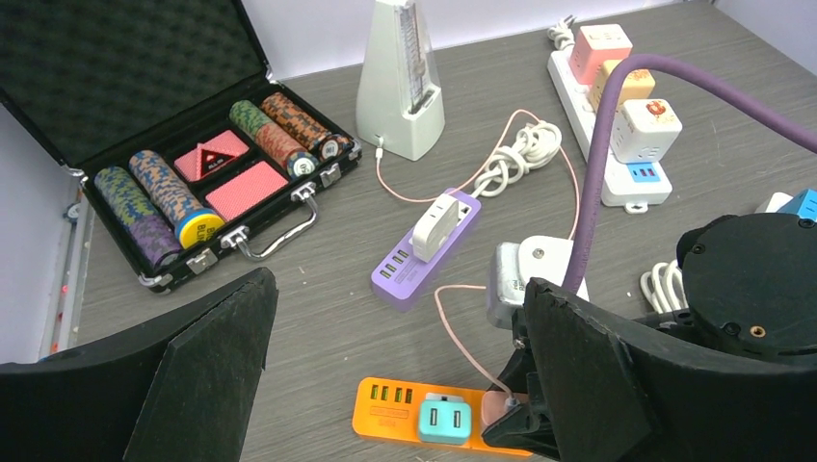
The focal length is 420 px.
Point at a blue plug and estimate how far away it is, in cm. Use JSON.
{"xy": [443, 428], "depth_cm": 31.5}
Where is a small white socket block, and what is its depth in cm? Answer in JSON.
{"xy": [647, 125], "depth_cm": 48.2}
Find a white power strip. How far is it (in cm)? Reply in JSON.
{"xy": [637, 190], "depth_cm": 50.4}
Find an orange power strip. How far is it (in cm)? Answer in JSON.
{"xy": [389, 398], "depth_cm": 37.0}
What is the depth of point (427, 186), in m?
0.55
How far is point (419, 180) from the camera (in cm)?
55.7
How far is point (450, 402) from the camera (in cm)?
32.5
